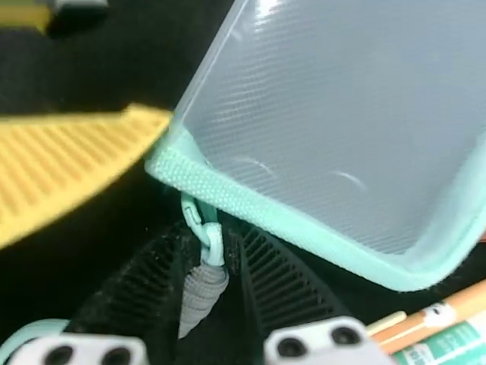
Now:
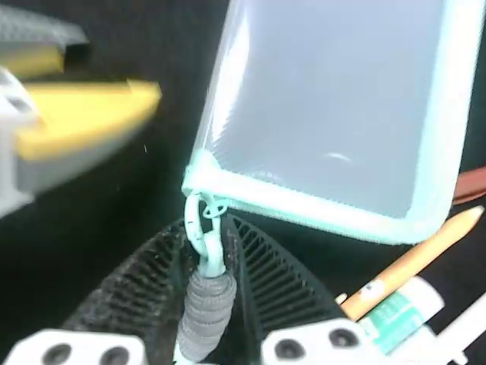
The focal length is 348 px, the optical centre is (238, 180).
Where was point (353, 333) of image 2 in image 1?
on the gripper
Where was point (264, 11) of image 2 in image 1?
out of view
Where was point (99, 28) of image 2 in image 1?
out of view
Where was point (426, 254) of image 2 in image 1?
out of view
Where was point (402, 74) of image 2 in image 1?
out of view
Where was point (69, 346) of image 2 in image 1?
on the gripper
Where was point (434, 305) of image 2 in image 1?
out of view
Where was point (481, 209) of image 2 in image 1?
out of view
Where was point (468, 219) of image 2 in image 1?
out of view
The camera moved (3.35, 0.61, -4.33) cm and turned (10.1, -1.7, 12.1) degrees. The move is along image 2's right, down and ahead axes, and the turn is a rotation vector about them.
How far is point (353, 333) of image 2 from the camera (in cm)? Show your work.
In image 1: it moves with the camera, so can't triangulate
Estimated depth: about 7.9 cm
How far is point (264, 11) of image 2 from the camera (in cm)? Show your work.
In image 1: out of view, so can't triangulate
Estimated depth: about 17.7 cm
